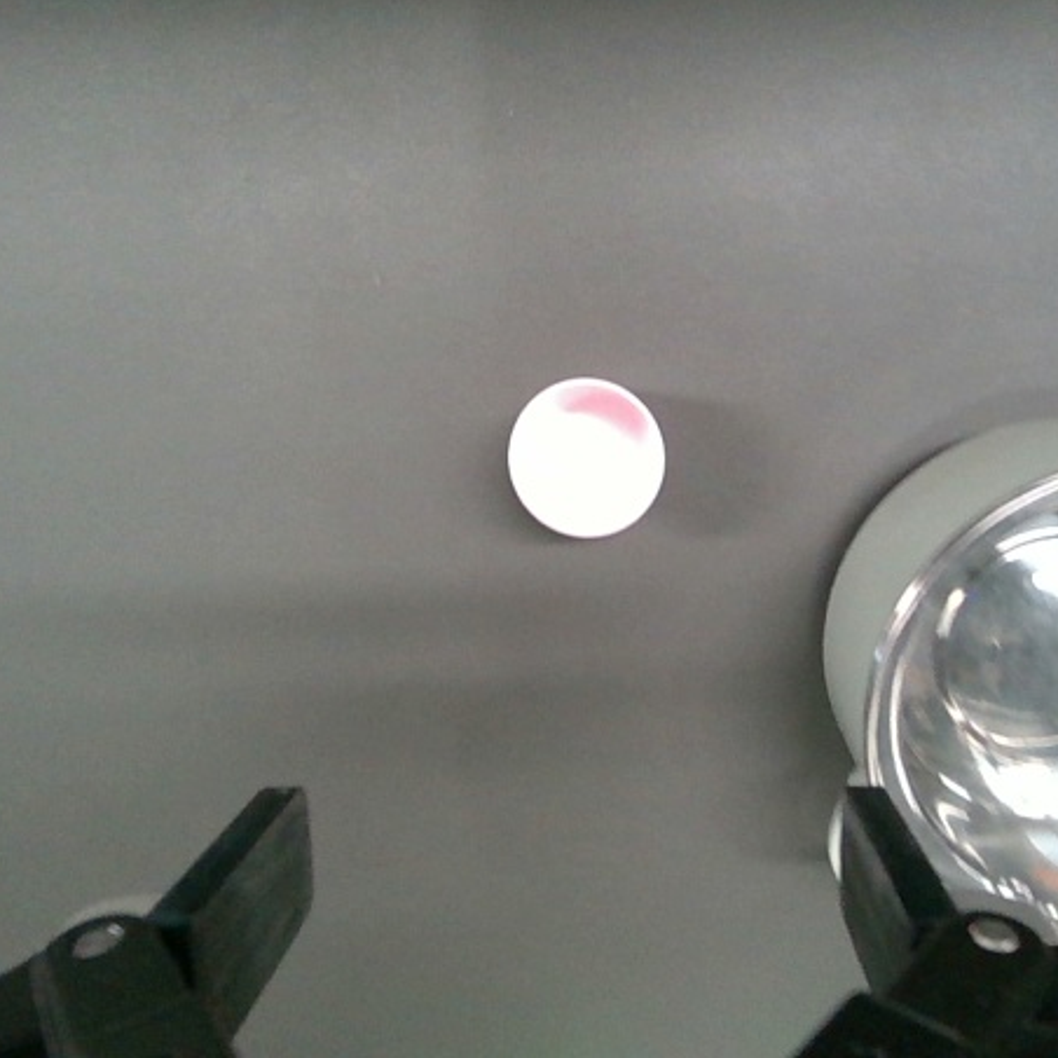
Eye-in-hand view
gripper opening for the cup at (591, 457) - 0.09 m
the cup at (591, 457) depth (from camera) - 0.51 m
